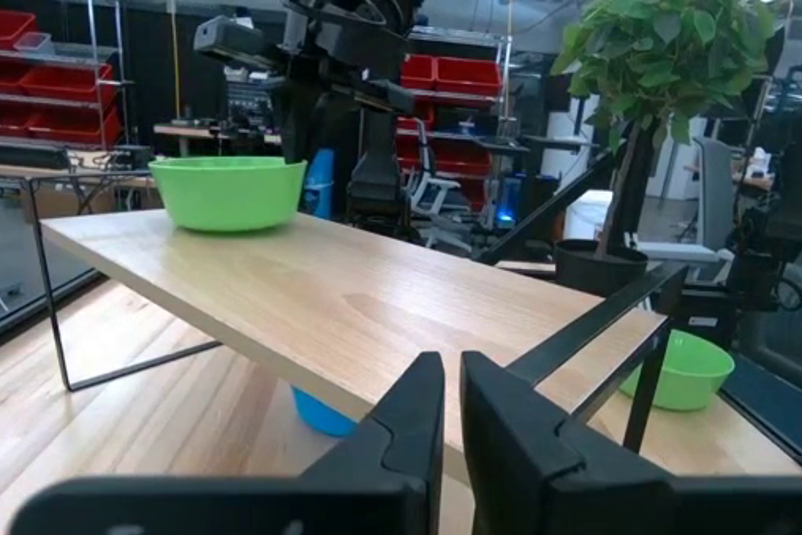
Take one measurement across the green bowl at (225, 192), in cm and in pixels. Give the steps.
Physical size: about 9.9 cm
Opposite edges: (162, 193), (299, 193)
Size in the image = 299 - 162 = 137 px
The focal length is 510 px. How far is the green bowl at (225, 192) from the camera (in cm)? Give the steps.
Distance from the camera = focal length * physical size / size in the image = 510 * 9.9 / 137 = 36.9 cm
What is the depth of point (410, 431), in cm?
7.1
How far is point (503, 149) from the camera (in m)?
3.44
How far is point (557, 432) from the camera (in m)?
0.07
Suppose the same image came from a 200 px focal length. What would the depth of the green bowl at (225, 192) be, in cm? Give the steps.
Distance from the camera = focal length * physical size / size in the image = 200 * 9.9 / 137 = 14.5 cm
